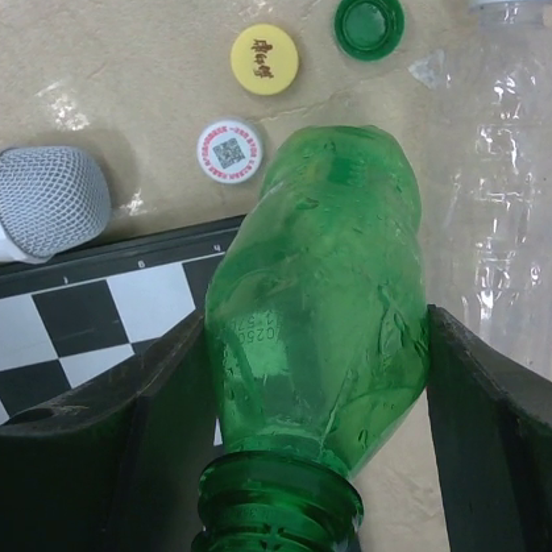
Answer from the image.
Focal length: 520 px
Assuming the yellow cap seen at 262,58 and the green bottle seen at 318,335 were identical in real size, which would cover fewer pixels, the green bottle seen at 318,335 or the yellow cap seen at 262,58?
The yellow cap
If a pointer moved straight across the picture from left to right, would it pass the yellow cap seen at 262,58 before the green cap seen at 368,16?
Yes
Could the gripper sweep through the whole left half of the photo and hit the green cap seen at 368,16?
No
